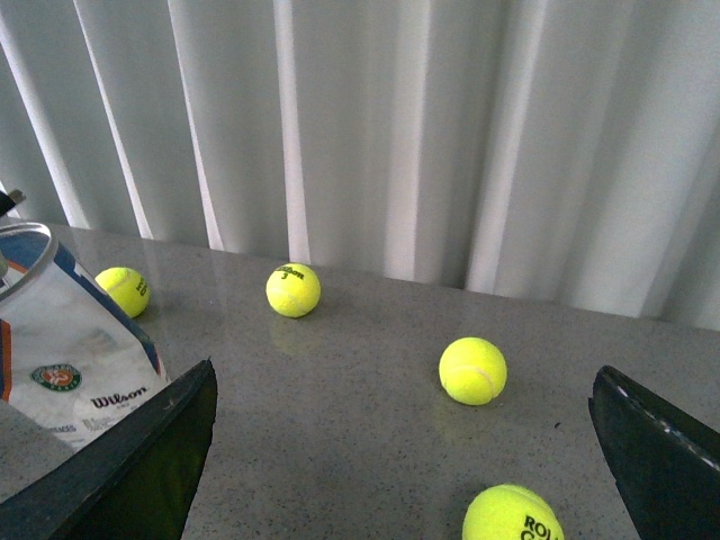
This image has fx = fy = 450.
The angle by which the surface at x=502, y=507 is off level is 20 degrees.
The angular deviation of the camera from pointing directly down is 60 degrees.
